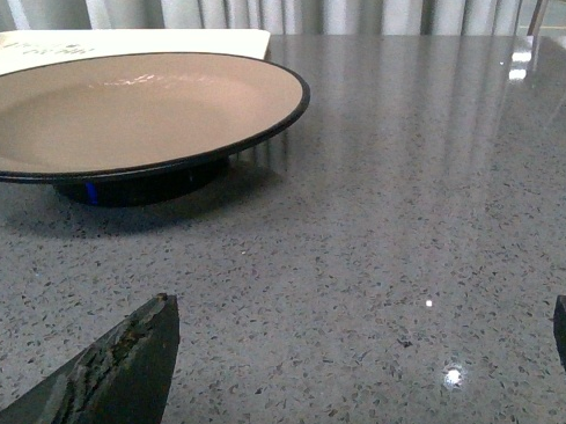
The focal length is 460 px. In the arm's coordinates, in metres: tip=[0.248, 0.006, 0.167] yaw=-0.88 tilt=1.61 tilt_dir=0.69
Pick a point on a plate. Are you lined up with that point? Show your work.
Plate: at (112, 112)
Spot straight below the gripper: below the picture
Offset right in the picture ~ -0.160 m
Offset up in the picture ~ 0.248 m
Picture right, in the arm's axes = (cos(yaw), sin(yaw)) = (cos(-0.88), sin(-0.88)) = (0.637, -0.771)
Picture up, in the arm's axes = (-sin(yaw), cos(yaw)) = (0.771, 0.637)
Move = offset right * picture right + offset up * picture up = -0.160 * (0.637, -0.771) + 0.248 * (0.771, 0.637) = (0.089, 0.281) m
Target = tip + move = (0.248, 0.006) + (0.089, 0.281) = (0.337, 0.287) m
Distance to move = sqrt(0.089**2 + 0.281**2) = 0.295 m
Lined up (within 0.02 m)? 0.295 >= 0.02, so no
